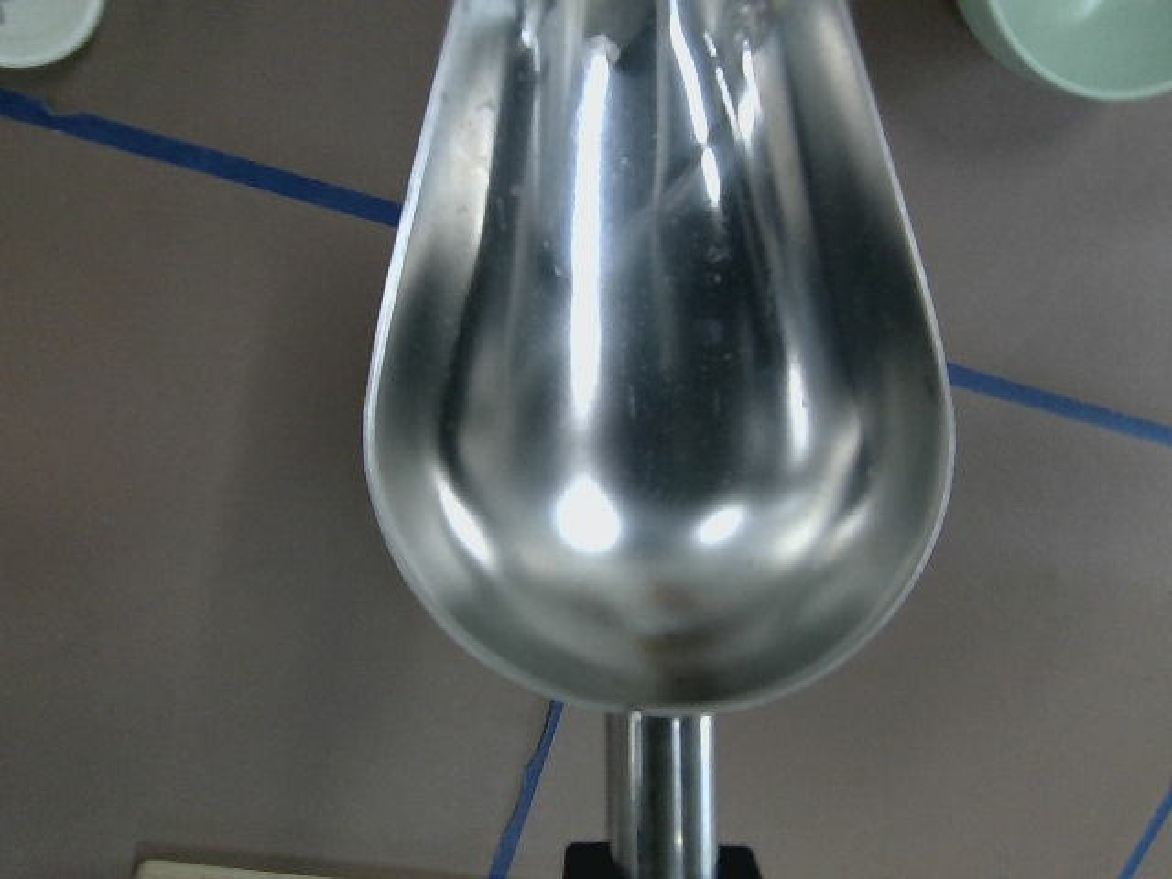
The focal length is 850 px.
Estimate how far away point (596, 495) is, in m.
0.157
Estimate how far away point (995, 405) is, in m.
0.417
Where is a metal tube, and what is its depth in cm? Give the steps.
Location: (661, 760)
Opposite edges: (608, 795), (713, 795)
Apparent span = 713 - 608 = 105 px
True span: about 1.6 cm
Depth = focal length * true span / apparent span = 850 * 1.6 / 105 = 13.0 cm
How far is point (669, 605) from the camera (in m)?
0.146
